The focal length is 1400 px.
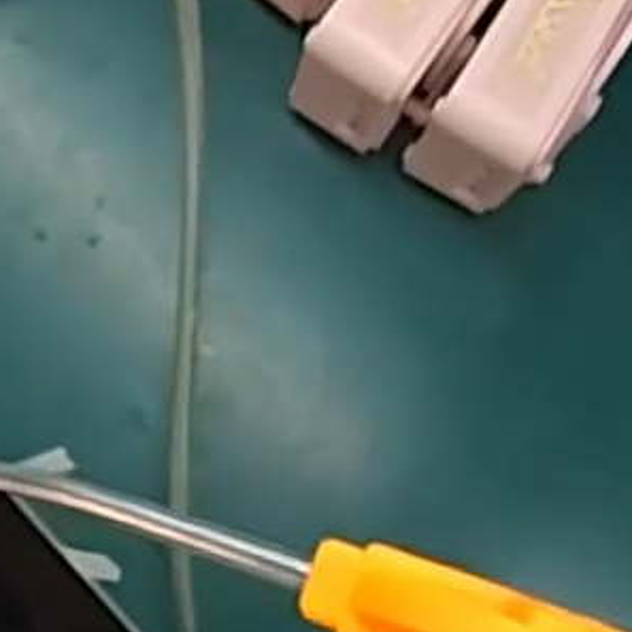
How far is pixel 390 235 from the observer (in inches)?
24.88

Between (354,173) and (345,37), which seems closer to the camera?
(345,37)

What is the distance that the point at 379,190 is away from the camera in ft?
2.07

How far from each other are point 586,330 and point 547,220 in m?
0.05

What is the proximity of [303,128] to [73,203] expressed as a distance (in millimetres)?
109

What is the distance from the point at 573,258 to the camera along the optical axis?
0.64 m

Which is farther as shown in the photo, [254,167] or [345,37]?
[254,167]

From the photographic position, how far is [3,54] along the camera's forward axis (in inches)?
25.09

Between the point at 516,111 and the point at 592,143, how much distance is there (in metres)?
0.11

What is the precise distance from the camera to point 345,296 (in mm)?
631

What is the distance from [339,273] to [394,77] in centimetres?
11.3

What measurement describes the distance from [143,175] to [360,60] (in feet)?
0.42

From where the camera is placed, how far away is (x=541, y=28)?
21.73 inches

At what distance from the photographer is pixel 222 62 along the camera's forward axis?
2.073 feet

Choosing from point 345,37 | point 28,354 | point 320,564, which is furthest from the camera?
point 28,354

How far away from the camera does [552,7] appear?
553mm

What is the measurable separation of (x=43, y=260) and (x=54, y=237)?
1.2cm

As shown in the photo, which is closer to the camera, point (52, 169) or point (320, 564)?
point (320, 564)

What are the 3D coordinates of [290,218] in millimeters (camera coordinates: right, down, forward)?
(-11, -44, 631)

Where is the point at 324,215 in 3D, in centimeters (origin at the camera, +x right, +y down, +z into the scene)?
(0.4, -4.5, 63.1)

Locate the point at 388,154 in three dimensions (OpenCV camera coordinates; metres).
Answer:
(0.032, -0.072, 0.629)

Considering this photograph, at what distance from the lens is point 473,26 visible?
556mm

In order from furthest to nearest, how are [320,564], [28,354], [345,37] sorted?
[28,354], [345,37], [320,564]
